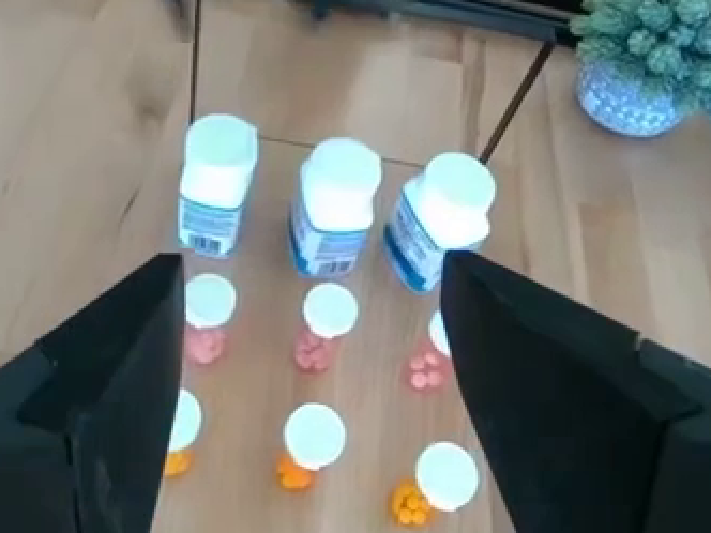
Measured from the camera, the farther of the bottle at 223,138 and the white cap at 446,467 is the bottle.
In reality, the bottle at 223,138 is 1.5 inches wide.
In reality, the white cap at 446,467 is 1.1 inches wide.
